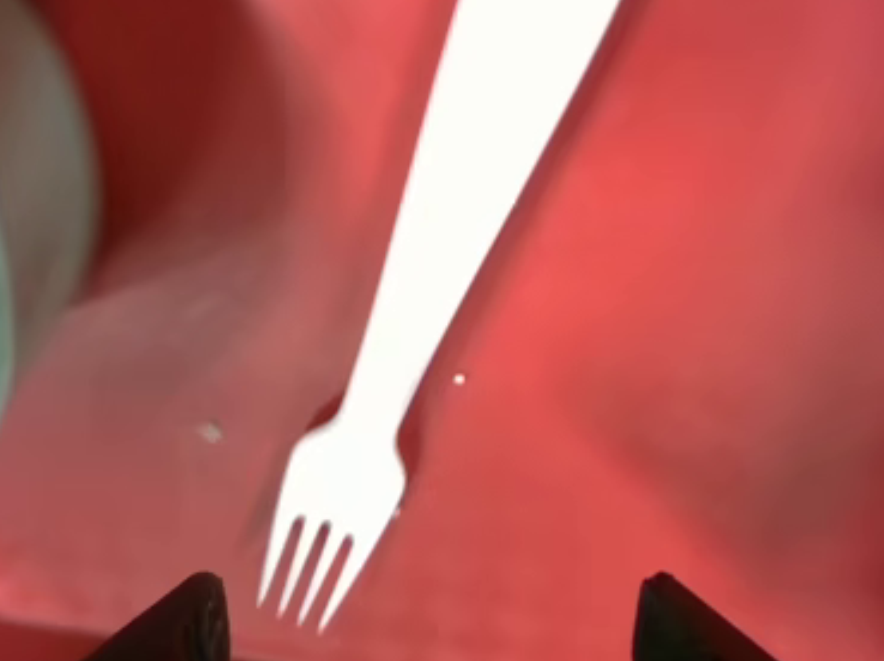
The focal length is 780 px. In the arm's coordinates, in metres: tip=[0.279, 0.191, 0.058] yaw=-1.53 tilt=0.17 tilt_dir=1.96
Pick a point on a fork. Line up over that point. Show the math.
Fork: pixel (463, 209)
Where the gripper would land: (486, 351)
Offset right in the image ≈ -0.004 m
Offset up in the image ≈ 0.032 m
Image right, in the arm's axes = (cos(yaw), sin(yaw)) = (cos(-1.53), sin(-1.53)) = (0.041, -0.999)
Image up, in the arm's axes = (-sin(yaw), cos(yaw)) = (0.999, 0.041)
Move = offset right × image right + offset up × image up = -0.004 × (0.041, -0.999) + 0.032 × (0.999, 0.041) = (0.032, 0.005) m
Goal = tip + move = (0.279, 0.191) + (0.032, 0.005) = (0.311, 0.196) m
Distance to move = √(0.032² + 0.005²) = 0.032 m
Already lined up (within 0.02 m)? 0.032 ≥ 0.02, so no
